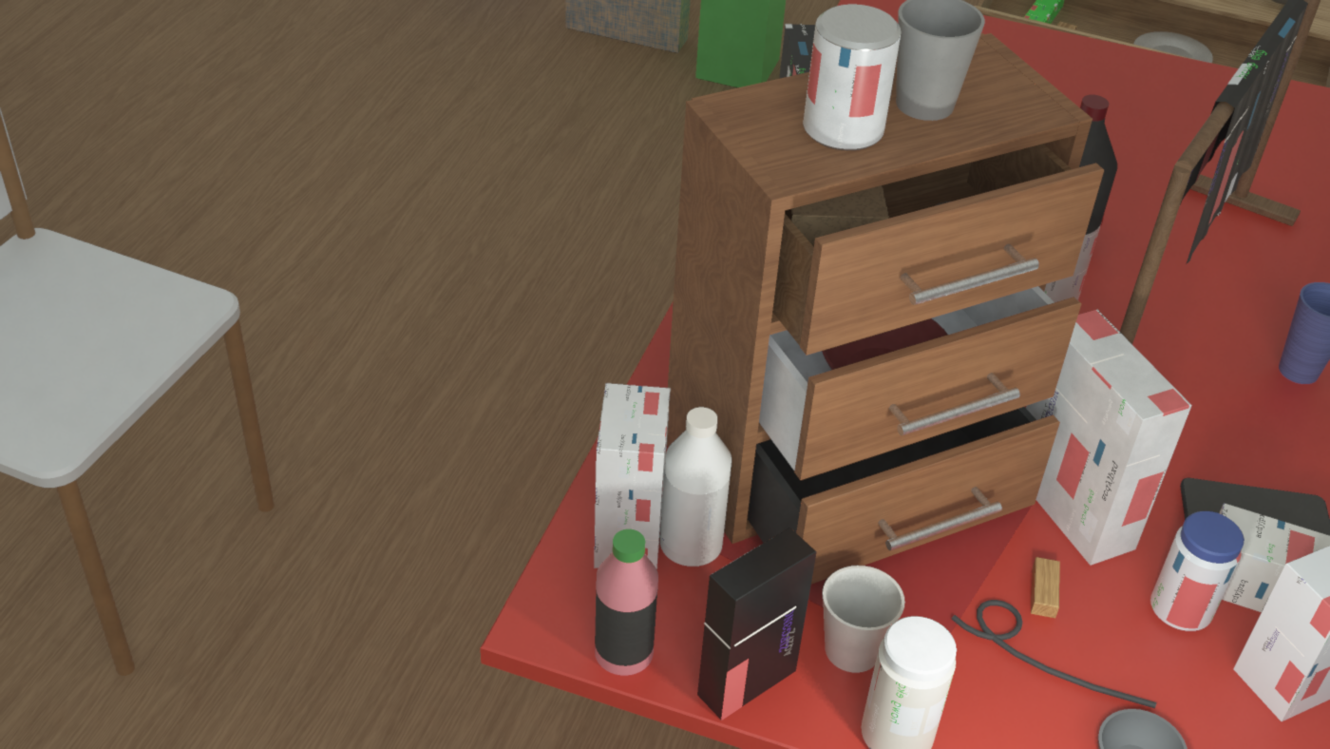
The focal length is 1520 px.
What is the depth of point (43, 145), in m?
3.39
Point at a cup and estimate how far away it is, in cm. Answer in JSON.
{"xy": [933, 56], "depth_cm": 135.5}
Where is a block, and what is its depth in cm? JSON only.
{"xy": [1045, 587], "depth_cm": 156.1}
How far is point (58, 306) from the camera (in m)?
2.30
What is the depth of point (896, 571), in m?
1.59
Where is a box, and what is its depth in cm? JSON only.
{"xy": [631, 466], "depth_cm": 147.0}
